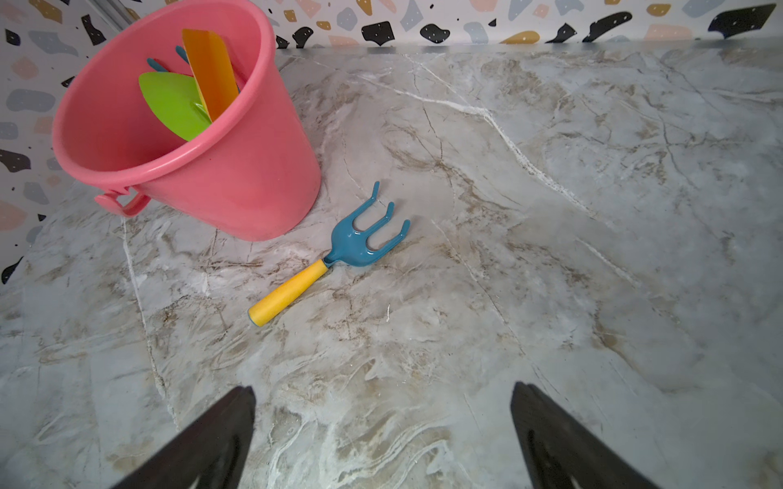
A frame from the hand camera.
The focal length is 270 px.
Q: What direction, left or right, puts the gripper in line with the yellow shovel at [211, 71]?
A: Left.
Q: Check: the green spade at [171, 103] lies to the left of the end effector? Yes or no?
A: Yes
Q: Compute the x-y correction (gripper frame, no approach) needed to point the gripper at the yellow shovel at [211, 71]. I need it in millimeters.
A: Move the gripper 176mm to the left and 108mm up.
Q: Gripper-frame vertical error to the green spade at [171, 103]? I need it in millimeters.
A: In gripper coordinates, the vertical correction needed to align with the green spade at [171, 103] is 82mm up.
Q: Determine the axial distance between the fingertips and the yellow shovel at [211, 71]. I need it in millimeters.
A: Looks like 251mm.
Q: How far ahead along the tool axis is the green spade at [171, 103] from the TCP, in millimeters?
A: The green spade at [171, 103] is 264mm ahead.
